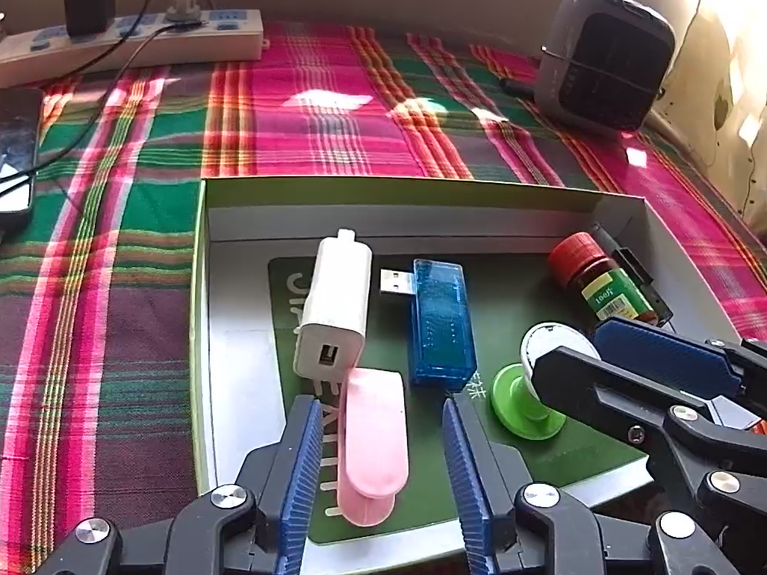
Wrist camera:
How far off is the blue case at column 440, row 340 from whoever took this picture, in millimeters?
167 millimeters.
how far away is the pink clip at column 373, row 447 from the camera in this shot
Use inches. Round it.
5 inches.
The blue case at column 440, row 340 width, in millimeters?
23 millimeters.
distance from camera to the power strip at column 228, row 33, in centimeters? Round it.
31 centimeters.
